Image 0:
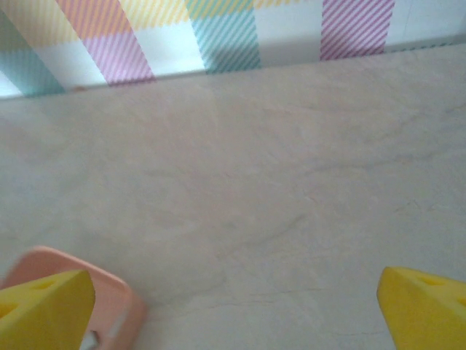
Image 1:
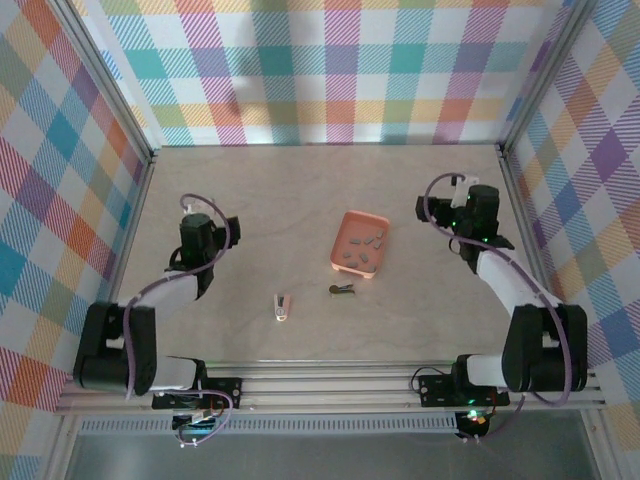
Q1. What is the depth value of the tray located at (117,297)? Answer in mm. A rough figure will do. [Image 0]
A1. 270 millimeters

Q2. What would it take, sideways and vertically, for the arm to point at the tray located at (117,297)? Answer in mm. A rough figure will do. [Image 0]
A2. left: 109 millimeters, then down: 151 millimeters

